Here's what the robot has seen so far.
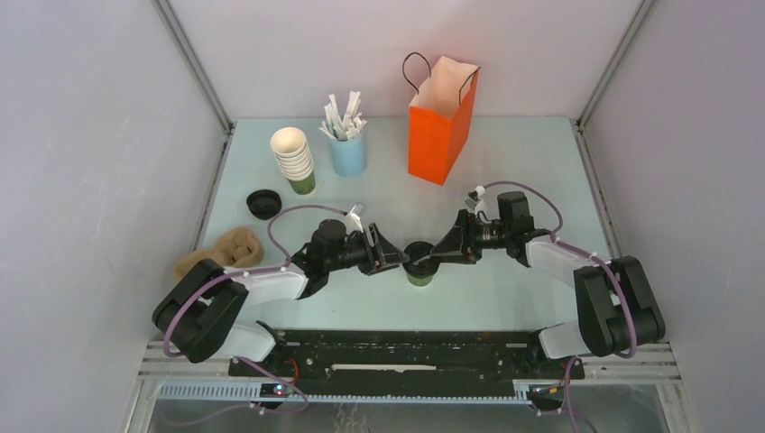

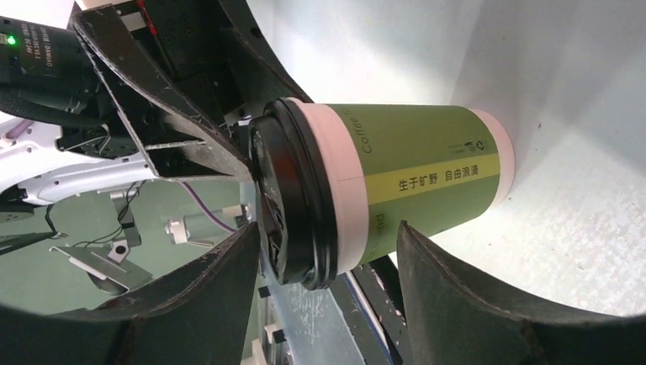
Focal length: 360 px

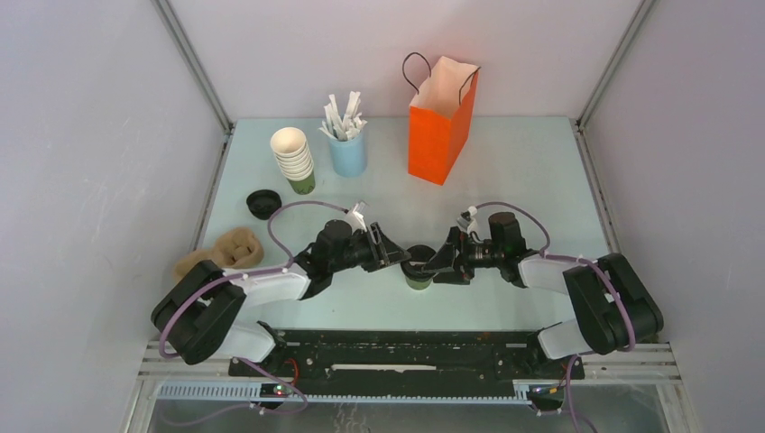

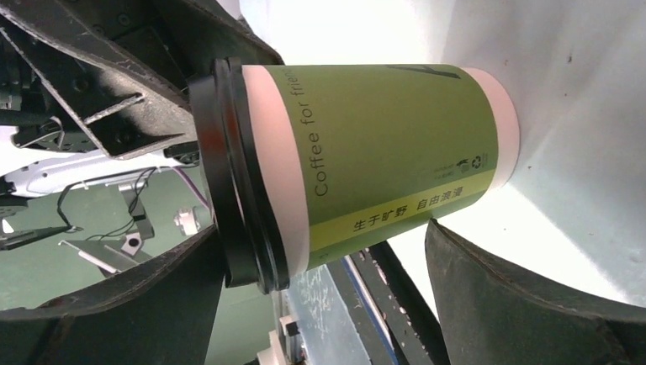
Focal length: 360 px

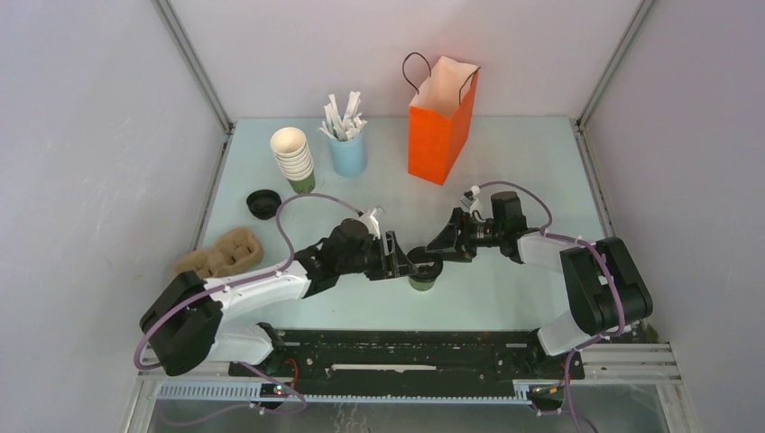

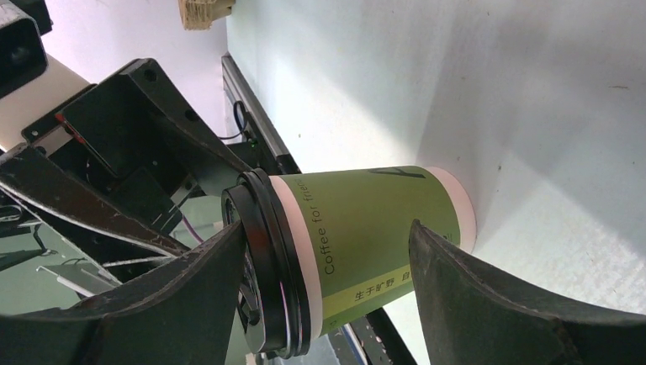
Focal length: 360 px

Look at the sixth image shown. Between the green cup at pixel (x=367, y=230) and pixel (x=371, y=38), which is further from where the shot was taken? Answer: pixel (x=371, y=38)
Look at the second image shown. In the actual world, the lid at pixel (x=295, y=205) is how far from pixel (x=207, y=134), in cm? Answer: 7.9 centimeters
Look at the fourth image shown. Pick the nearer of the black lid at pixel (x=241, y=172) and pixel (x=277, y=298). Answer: the black lid at pixel (x=241, y=172)
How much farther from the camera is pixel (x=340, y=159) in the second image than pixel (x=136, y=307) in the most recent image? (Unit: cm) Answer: 7.4 centimeters
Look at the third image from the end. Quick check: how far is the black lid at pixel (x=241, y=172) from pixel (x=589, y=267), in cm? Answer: 12.6 centimeters
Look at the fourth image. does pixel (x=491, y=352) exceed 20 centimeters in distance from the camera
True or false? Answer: false
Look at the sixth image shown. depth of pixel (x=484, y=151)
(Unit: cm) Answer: 17.5 centimeters
